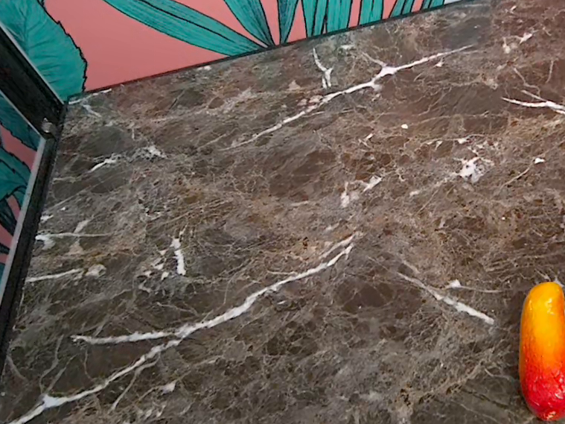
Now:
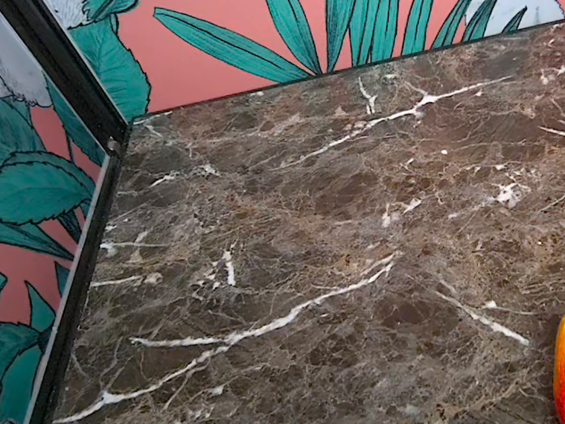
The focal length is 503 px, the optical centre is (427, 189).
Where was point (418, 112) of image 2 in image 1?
[377, 84]
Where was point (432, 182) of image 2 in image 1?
[392, 158]
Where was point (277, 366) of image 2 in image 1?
[232, 359]
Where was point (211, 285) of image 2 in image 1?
[158, 275]
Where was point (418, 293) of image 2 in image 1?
[380, 275]
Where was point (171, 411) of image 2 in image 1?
[119, 412]
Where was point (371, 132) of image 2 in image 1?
[328, 107]
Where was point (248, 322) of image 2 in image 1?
[200, 313]
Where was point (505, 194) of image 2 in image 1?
[468, 169]
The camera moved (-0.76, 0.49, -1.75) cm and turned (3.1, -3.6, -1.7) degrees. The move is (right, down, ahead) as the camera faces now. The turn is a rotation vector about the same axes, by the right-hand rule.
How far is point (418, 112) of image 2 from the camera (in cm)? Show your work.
Same point in image 1: (377, 84)
Lens distortion: small, but non-square pixels can throw off triangulation
Estimated depth ≈ 56.7 cm
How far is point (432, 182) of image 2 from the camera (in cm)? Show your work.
Same point in image 1: (392, 158)
Lens distortion: small
With the camera's turn undone = (392, 158) rotated by (-3.1, 3.6, 1.7) degrees = (424, 185)
Shift in x = 424 - 432 = -8 px, too small to triangulate
Estimated depth ≈ 49.8 cm
